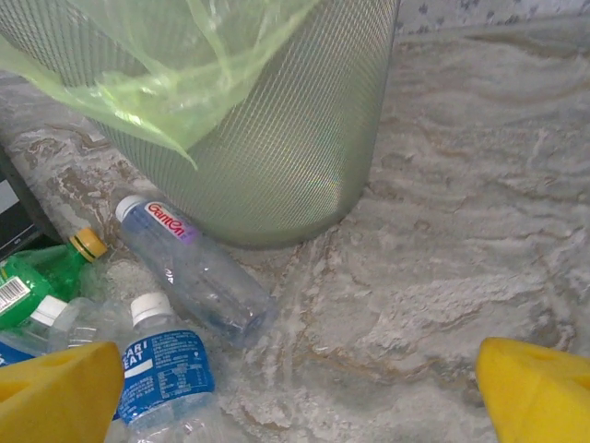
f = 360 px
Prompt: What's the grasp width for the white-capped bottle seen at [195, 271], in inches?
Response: That'd be about 2.3 inches.

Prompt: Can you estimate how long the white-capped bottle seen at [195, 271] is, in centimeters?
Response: 18.2 centimeters, roughly.

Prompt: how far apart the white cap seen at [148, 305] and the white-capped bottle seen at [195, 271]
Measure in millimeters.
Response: approx 44 millimeters

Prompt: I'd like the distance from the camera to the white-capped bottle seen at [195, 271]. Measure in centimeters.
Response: The depth is 28.9 centimeters.

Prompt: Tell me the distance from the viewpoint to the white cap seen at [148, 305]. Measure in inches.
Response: About 11.1 inches from the camera.

